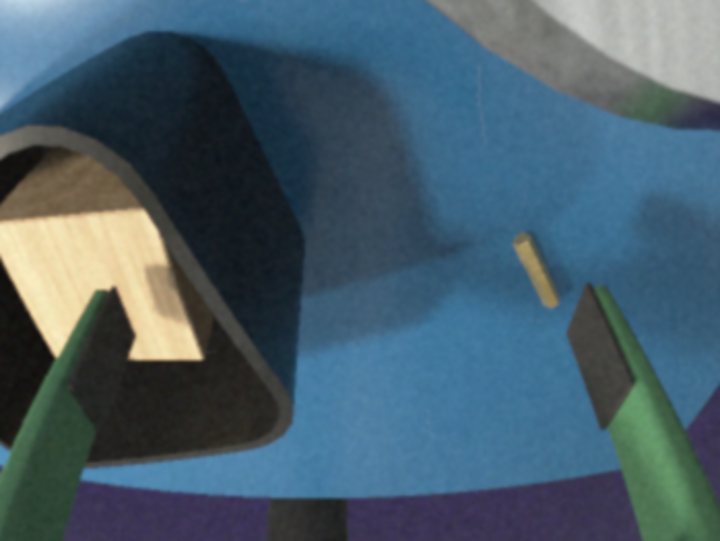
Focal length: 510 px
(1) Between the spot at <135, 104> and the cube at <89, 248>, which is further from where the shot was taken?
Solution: cube at <89, 248>
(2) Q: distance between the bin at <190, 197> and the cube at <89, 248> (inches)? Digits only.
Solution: 1.4
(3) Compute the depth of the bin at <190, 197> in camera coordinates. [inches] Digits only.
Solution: 4.0
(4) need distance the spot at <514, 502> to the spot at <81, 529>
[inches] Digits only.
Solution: 74.3
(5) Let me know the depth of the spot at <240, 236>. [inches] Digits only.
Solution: 4.9
